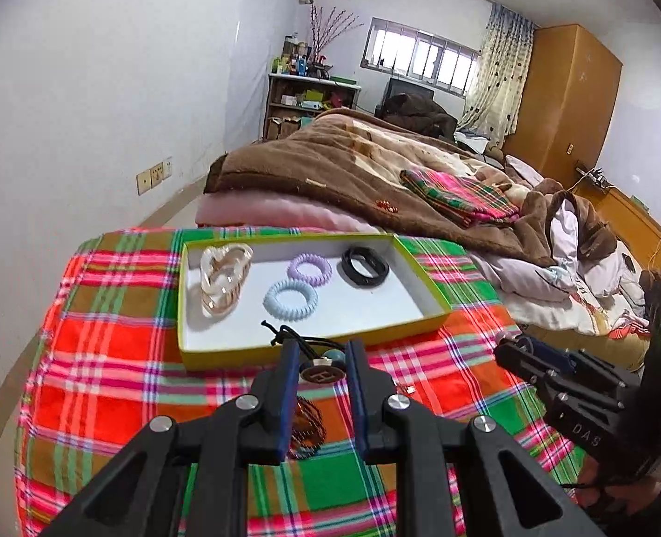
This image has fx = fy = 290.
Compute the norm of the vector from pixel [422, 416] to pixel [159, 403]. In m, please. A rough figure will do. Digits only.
0.21
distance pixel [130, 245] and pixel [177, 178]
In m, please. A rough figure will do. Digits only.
1.11
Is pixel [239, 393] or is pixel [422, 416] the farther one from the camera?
pixel [239, 393]
